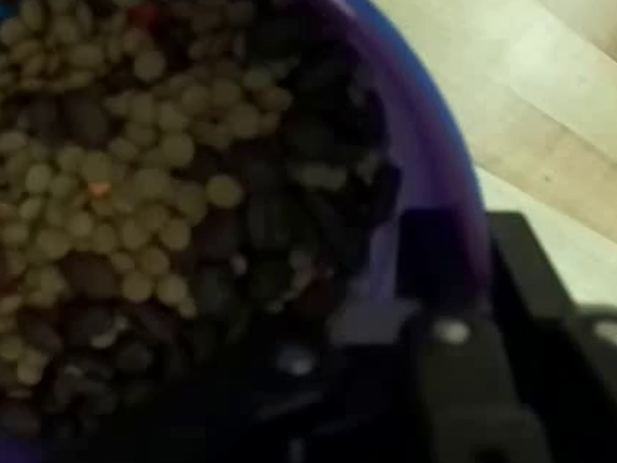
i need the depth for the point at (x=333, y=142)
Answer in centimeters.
18.4 cm.
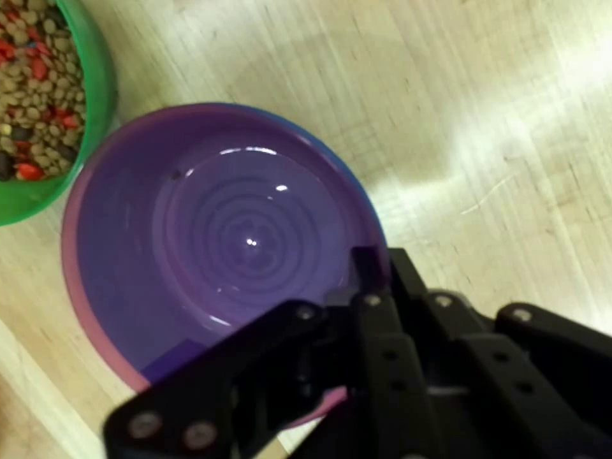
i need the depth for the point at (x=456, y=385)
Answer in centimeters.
10.4 cm.
